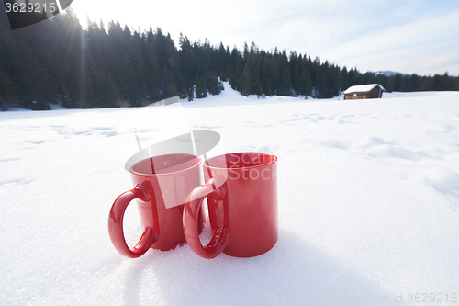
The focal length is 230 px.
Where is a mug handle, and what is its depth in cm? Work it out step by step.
Pixel: (195, 222)
Edges: (201, 185), (207, 258)
Apparent size = sqrt((207 - 201)^2 + (258 - 185)^2) = 73 px
True size ≈ 6.5 cm
Distance = focal length * true size / apparent size = 230 * 6.5 / 73 = 20.5 cm
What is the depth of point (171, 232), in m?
0.243
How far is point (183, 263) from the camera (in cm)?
23.0
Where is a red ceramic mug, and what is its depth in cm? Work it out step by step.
Pixel: (235, 206)
Edges: (213, 257), (255, 153)
Apparent size = sqrt((255 - 213)^2 + (257 - 153)^2) = 112 px
True size ≈ 11.7 cm
Distance = focal length * true size / apparent size = 230 * 11.7 / 112 = 24.0 cm
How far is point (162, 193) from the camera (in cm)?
23.3
